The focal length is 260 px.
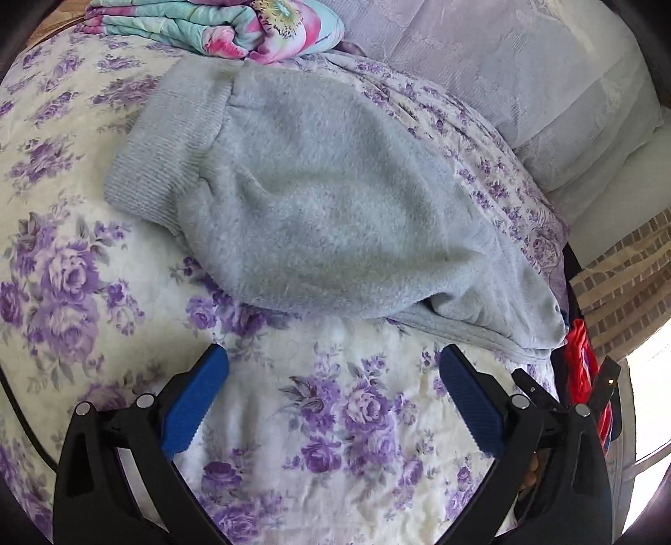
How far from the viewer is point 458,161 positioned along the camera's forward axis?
1.619 feet

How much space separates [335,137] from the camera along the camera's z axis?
0.466 ft

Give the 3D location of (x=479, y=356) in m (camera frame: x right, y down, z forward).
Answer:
(0.134, 0.074, 0.201)

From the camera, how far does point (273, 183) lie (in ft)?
0.388

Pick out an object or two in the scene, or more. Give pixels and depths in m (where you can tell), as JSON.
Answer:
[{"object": "flowered blanket", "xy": [235, 25]}, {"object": "pants", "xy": [327, 209], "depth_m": 0.127}]

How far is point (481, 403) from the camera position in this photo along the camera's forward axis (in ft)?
0.225

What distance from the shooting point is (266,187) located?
115mm

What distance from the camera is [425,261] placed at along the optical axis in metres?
0.158

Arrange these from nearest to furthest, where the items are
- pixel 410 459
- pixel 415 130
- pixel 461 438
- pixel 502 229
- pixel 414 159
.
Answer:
pixel 410 459
pixel 461 438
pixel 414 159
pixel 415 130
pixel 502 229

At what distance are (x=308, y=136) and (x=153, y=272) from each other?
11.0 centimetres

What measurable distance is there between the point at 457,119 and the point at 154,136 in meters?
0.644

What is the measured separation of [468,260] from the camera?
0.181m

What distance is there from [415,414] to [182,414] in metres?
0.131

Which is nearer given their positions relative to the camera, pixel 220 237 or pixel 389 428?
pixel 220 237

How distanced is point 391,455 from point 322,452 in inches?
1.70

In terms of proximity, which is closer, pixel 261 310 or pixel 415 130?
pixel 261 310

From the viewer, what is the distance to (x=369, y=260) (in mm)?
136

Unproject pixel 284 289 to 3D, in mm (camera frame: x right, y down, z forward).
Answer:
(-22, 6, 114)
